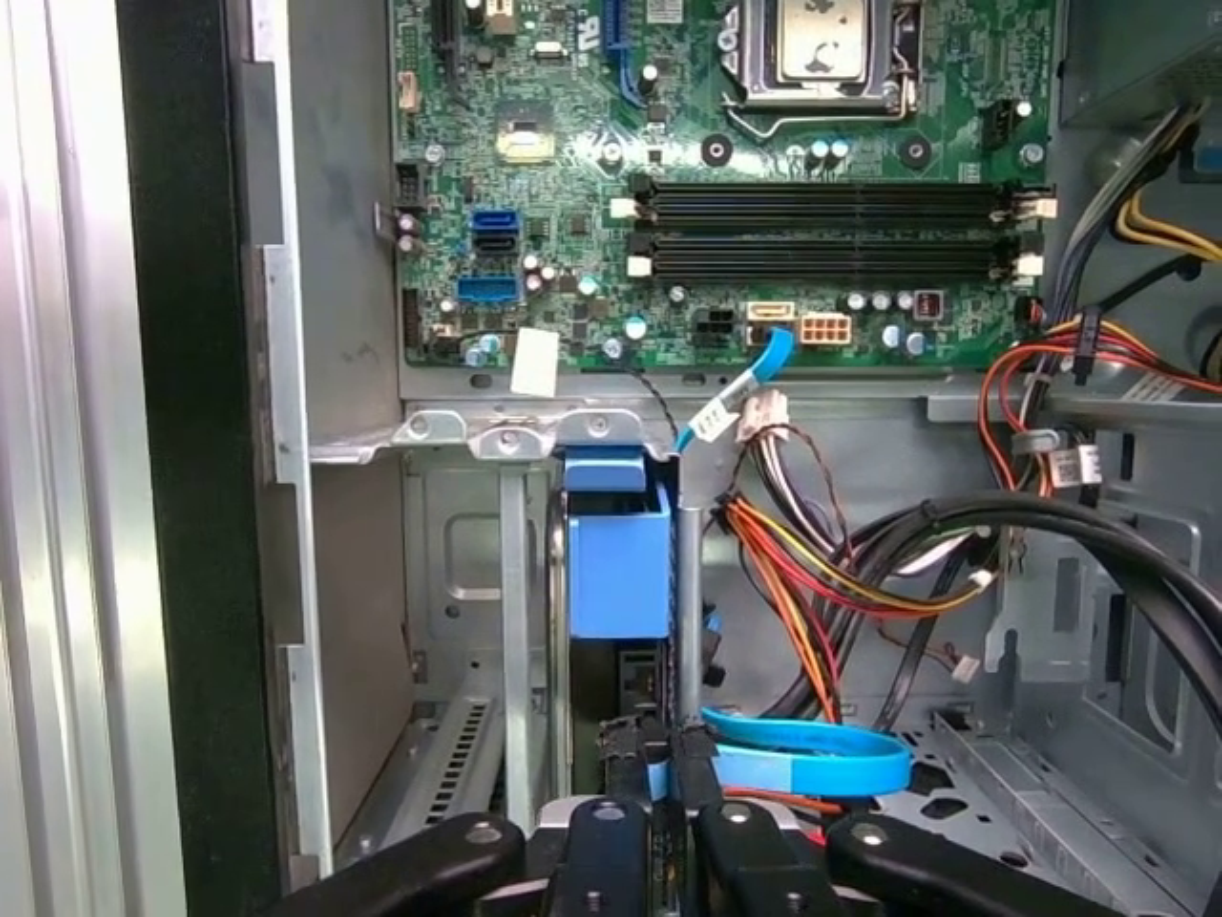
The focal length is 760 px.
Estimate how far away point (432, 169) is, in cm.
28.6
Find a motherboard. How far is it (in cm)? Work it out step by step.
Pixel: (659, 182)
Opposite edges: (398, 184), (1045, 184)
Size in the image = 1045 - 398 = 647 px
Actual size ≈ 24.4 cm
Depth = focal length * actual size / size in the image = 760 * 24.4 / 647 = 28.7 cm
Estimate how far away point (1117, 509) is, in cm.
24.9
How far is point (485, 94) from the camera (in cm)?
28.3
